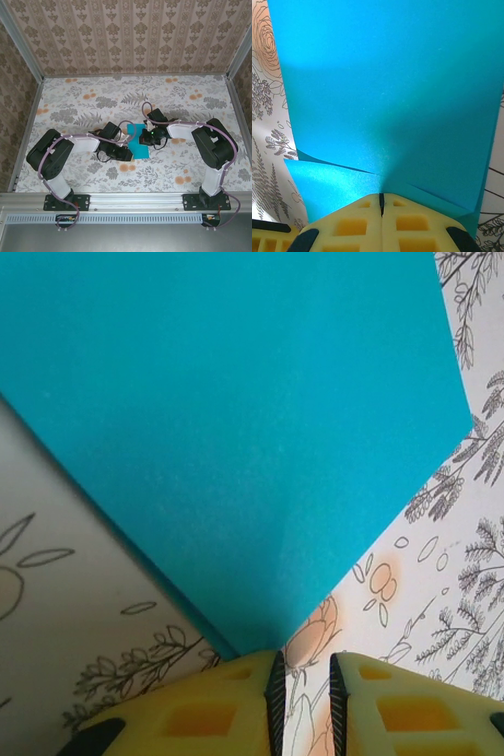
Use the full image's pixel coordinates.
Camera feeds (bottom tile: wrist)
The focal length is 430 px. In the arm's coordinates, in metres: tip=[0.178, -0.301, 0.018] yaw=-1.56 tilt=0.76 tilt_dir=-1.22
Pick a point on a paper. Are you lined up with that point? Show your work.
Paper: pixel (229, 416)
Spot straight below the gripper: (289, 659)
Offset right in the picture ≈ -0.014 m
Offset up in the picture ≈ 0.055 m
Picture right, in the arm's axes = (cos(yaw), sin(yaw)) = (cos(-1.56), sin(-1.56)) = (0.011, -1.000)
Picture up, in the arm's axes = (-sin(yaw), cos(yaw)) = (1.000, 0.011)
Move = offset right * picture right + offset up * picture up = -0.014 * (0.011, -1.000) + 0.055 * (1.000, 0.011) = (0.055, 0.015) m
Target = tip + move = (0.178, -0.301) + (0.055, 0.015) = (0.233, -0.286) m
Distance to move = sqrt(0.055^2 + 0.015^2) = 0.057 m
Lined up (within 0.02 m)? 0.057 >= 0.02, so no
